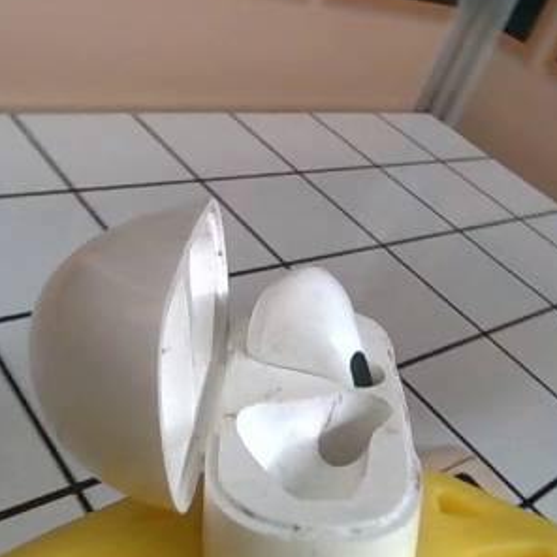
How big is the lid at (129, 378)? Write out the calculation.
Physical size ≈ 2.8 cm
Endpoints: (129, 222), (129, 495)
Size in the image = 495 − 222 = 273 px
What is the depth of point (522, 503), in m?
0.372
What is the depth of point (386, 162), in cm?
68.6
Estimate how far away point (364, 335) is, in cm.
9.1
